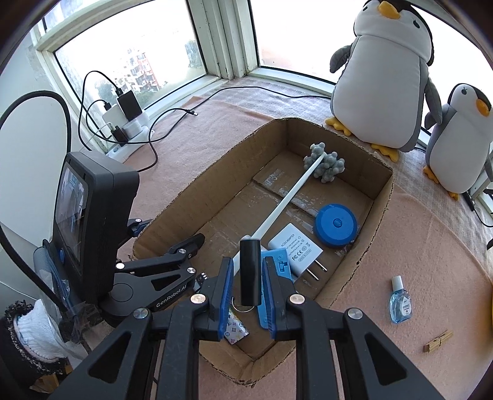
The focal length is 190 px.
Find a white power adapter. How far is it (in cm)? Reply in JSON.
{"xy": [293, 249], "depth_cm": 18.0}
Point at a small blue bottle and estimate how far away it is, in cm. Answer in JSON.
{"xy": [400, 300], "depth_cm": 14.2}
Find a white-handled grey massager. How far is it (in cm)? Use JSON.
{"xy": [325, 162], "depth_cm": 20.4}
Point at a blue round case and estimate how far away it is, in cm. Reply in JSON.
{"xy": [336, 226], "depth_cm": 19.0}
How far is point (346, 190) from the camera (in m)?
0.228
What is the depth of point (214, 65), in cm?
42.6
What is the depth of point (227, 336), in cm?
15.7
